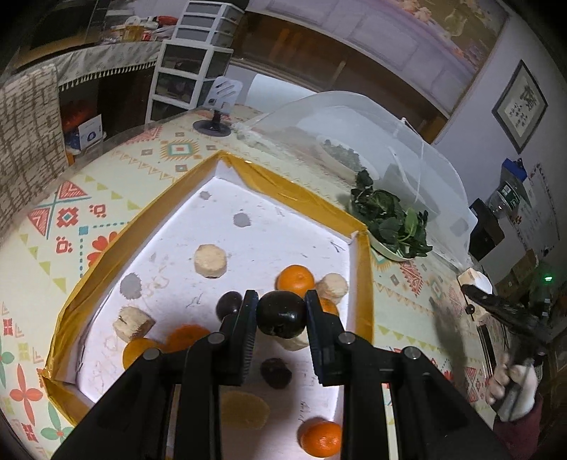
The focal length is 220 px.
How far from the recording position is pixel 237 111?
51.5cm

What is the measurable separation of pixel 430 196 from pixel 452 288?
0.26m

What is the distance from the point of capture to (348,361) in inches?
2.55

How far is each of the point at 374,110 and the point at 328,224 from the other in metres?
0.36

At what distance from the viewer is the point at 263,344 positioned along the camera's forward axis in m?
0.17

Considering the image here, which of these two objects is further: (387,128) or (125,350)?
(387,128)

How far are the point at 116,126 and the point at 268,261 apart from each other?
1.70 m

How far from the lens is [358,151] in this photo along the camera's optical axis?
0.52m

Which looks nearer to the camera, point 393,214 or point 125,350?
point 125,350

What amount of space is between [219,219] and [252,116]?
425 millimetres

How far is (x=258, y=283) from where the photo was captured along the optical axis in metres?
0.21

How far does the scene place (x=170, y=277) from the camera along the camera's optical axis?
177 mm

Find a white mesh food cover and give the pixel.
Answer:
[372, 134]

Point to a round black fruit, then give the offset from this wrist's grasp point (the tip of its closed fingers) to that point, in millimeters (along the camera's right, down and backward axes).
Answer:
(281,316), offset (0, 5, 24)

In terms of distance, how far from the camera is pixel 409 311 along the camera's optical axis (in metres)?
0.29

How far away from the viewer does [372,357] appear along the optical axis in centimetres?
6.2

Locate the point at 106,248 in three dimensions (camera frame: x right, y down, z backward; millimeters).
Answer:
(-130, 6, -124)

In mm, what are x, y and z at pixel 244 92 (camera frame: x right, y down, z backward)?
(-252, -1006, -1226)

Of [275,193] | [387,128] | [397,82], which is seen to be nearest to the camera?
[275,193]
